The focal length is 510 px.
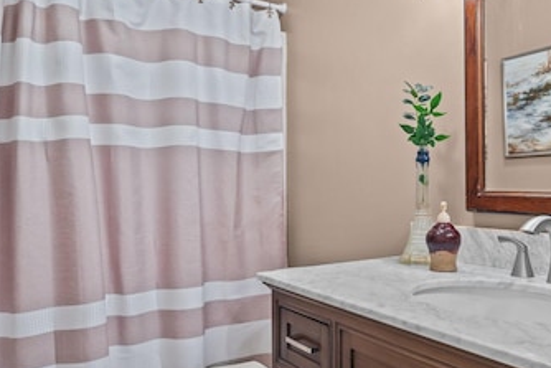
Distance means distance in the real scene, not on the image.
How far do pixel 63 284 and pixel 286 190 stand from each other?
986 mm

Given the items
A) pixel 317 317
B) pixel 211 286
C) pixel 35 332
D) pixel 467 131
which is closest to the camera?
pixel 317 317

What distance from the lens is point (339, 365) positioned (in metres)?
1.07

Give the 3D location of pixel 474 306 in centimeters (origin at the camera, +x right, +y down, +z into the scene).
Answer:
(49, 30, 118)

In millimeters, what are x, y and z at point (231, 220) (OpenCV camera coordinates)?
(-179, 163, 2290)

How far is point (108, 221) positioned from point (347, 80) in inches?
43.0

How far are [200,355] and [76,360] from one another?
1.55 feet

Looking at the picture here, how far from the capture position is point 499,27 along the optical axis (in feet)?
4.45

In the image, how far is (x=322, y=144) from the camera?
7.09 ft

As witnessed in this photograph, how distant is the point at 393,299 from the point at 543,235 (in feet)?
1.59

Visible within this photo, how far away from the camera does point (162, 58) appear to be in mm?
2212

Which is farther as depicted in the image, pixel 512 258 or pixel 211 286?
pixel 211 286

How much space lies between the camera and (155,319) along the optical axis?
6.98 feet

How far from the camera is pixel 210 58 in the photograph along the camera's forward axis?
7.45 ft

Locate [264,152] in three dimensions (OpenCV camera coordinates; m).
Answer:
(-0.04, -0.14, 2.34)

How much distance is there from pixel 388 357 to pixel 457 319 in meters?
0.16

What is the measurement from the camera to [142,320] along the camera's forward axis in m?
2.10

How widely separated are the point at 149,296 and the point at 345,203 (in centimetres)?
86

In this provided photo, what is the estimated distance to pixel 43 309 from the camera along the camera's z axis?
189 cm

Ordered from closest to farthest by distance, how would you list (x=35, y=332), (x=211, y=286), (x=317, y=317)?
(x=317, y=317)
(x=35, y=332)
(x=211, y=286)

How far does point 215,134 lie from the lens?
2266mm

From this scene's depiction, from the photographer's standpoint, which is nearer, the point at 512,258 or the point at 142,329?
the point at 512,258
